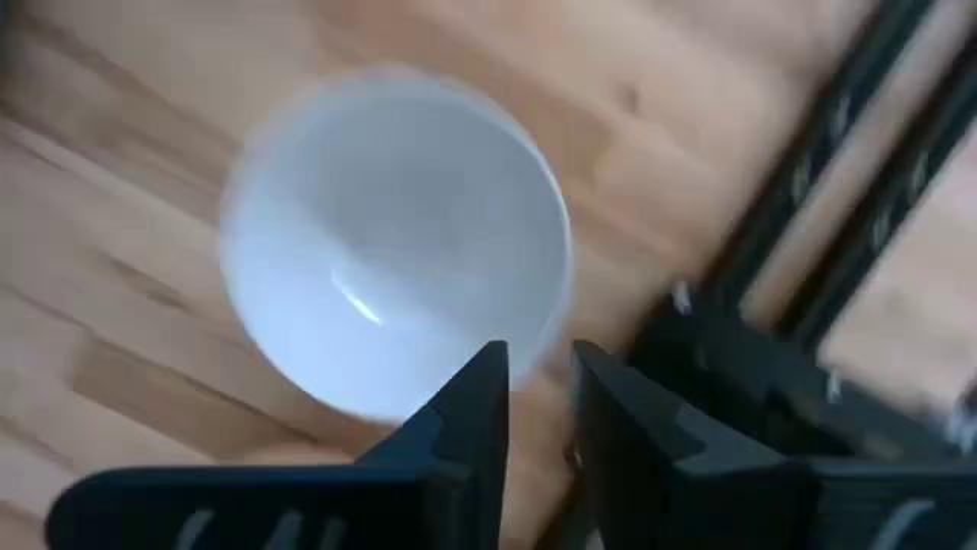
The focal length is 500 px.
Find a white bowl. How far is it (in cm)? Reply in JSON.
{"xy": [399, 252], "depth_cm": 28.5}
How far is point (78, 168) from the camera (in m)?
0.284
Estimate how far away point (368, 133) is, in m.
0.235
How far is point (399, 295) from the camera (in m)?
0.283
